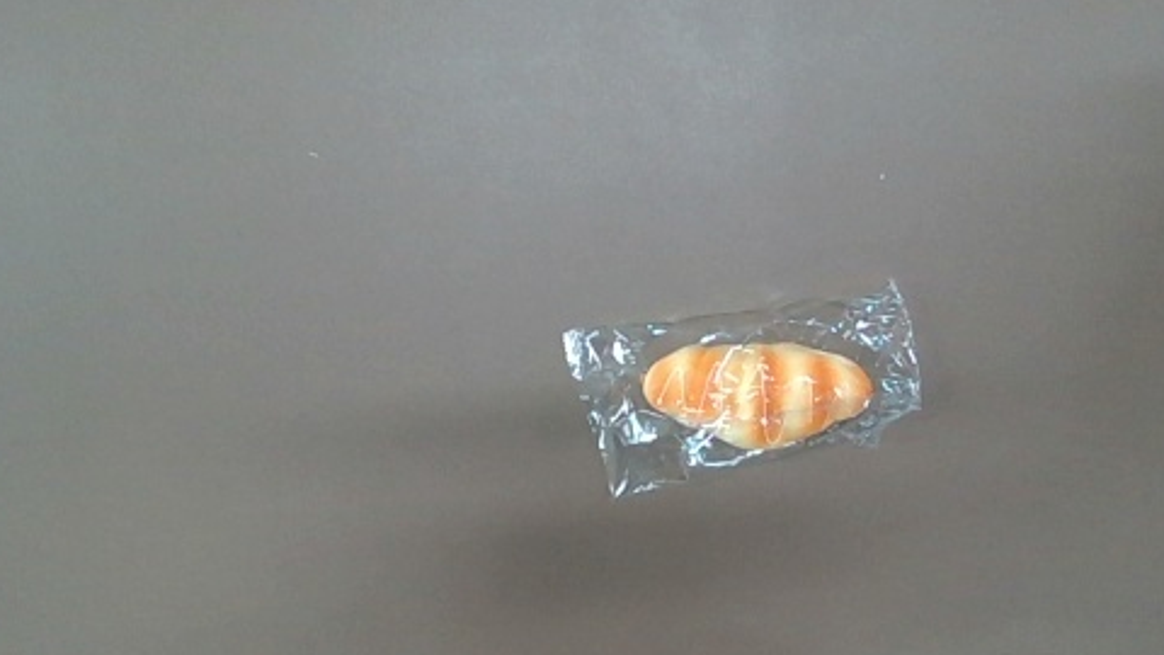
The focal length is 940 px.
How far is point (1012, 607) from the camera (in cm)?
59.4
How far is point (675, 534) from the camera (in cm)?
58.8
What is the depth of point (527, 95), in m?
0.550
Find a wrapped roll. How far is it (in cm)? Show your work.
Location: (750, 389)
Edge pixels: (587, 414), (915, 360)
Apparent size = sqrt((915 - 587)^2 + (414 - 360)^2) = 332 px
Actual size: about 20.1 cm
Distance from the camera = focal length * actual size / apparent size = 940 * 20.1 / 332 = 56.9 cm
